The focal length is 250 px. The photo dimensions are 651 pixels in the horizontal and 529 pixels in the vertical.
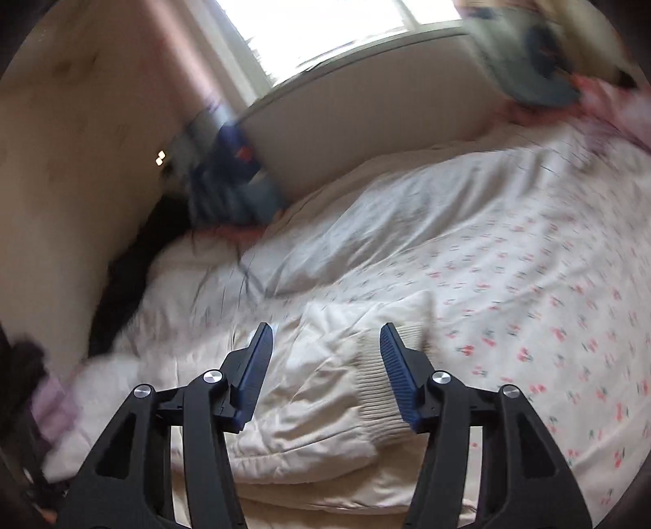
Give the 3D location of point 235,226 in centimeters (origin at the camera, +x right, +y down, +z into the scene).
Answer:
(-30.1, -13.3, 80.1)

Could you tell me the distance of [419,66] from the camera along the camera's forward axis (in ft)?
1.72

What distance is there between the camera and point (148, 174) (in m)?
0.87

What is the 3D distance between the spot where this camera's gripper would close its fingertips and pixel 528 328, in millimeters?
196

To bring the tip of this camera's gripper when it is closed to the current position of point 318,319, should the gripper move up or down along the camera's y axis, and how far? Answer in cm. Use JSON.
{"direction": "down", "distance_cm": 4.3}

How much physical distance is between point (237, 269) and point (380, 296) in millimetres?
409

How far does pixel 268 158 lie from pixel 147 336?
0.67 m

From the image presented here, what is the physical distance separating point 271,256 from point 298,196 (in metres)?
0.30

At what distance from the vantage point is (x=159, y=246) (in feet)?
2.53

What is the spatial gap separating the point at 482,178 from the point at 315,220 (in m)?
0.39

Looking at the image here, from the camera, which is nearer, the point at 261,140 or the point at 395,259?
the point at 395,259

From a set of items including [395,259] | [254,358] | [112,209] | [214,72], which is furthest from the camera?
[112,209]

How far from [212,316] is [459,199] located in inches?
22.56

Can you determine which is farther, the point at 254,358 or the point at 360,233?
the point at 360,233

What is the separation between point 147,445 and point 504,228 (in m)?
0.40

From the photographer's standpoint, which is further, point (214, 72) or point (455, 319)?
point (214, 72)

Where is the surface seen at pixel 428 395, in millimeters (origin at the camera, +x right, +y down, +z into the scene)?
(34, 42, 69)

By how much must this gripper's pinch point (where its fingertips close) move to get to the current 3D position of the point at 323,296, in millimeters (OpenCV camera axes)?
(-4, 13, 282)

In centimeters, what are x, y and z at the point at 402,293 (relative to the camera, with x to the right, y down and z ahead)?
(10.3, 3.6, 32.4)

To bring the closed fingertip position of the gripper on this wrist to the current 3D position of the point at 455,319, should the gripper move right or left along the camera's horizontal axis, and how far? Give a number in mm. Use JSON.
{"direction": "right", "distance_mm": 138}

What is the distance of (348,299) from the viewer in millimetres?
373

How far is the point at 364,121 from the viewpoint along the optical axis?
650mm

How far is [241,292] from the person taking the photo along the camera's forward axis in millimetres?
545

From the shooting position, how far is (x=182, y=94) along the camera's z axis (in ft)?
1.89

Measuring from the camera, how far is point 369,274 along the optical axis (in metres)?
0.39

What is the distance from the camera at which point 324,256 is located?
458 mm

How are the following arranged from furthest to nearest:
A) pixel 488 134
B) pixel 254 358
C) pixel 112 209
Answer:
pixel 112 209, pixel 488 134, pixel 254 358
